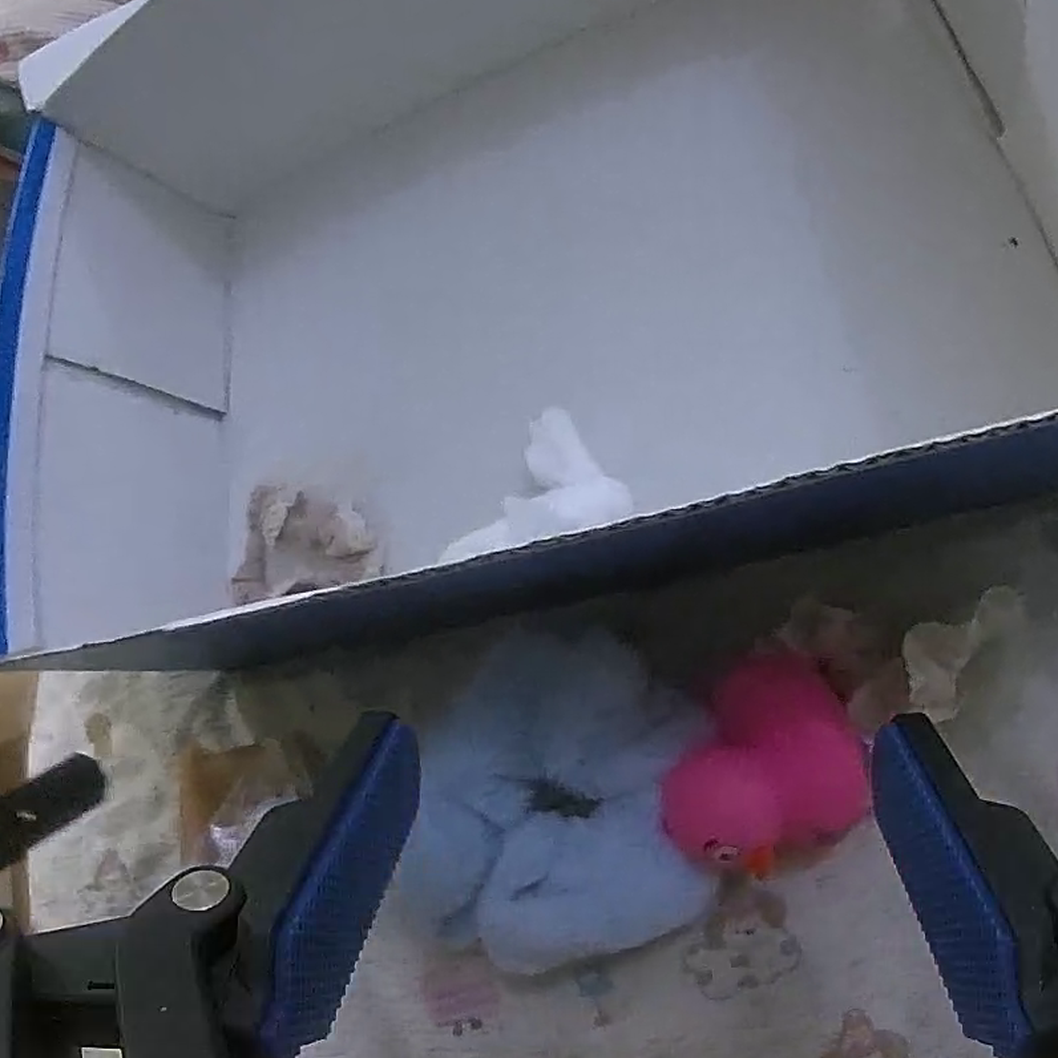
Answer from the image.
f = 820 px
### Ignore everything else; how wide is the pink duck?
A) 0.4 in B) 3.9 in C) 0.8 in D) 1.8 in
D

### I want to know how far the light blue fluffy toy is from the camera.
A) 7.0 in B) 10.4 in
A

